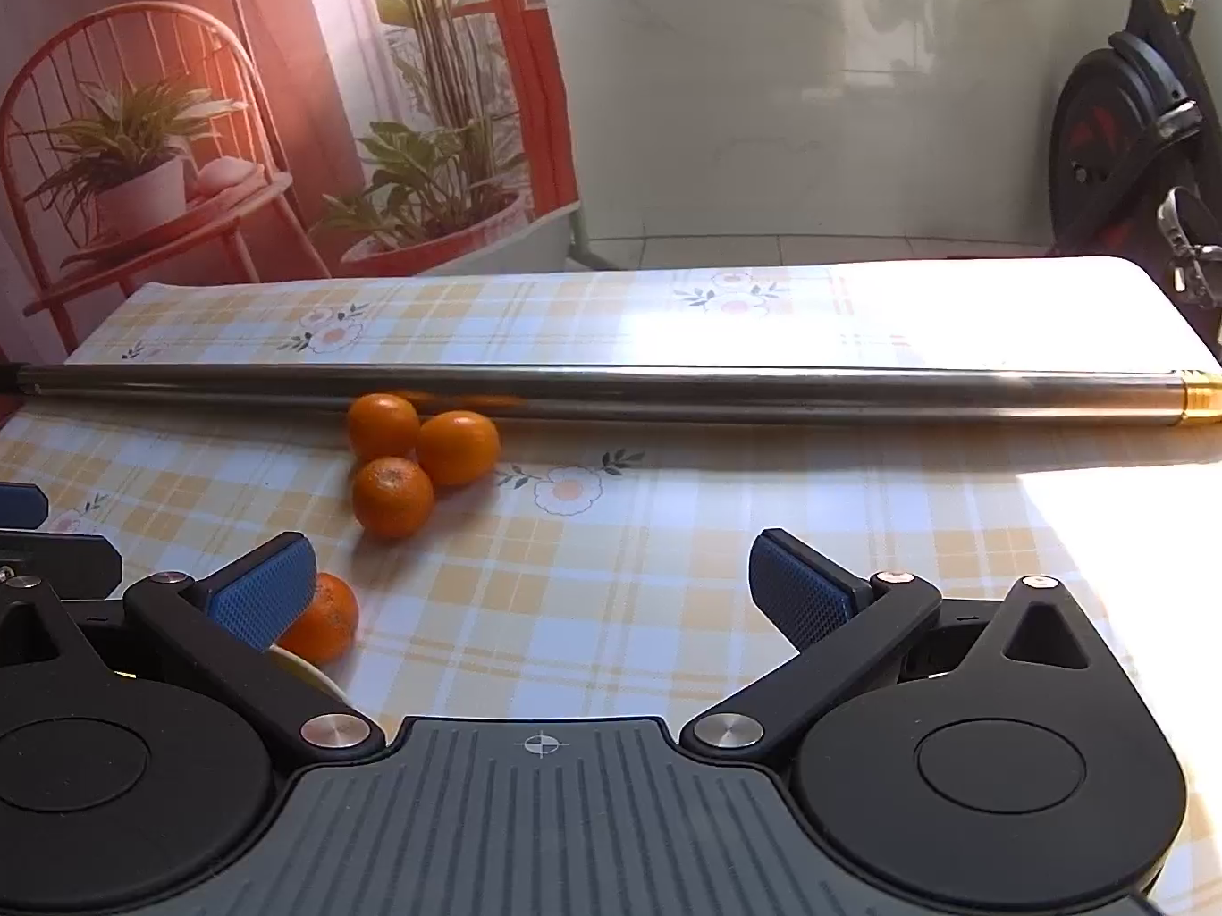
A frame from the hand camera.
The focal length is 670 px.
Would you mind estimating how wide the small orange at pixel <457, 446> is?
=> 3.9 cm.
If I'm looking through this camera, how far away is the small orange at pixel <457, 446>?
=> 30.8 cm.
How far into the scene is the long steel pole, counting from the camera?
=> 33.7 cm.
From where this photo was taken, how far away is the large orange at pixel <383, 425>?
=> 32.6 cm.
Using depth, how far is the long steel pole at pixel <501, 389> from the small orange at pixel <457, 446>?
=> 4.3 cm.
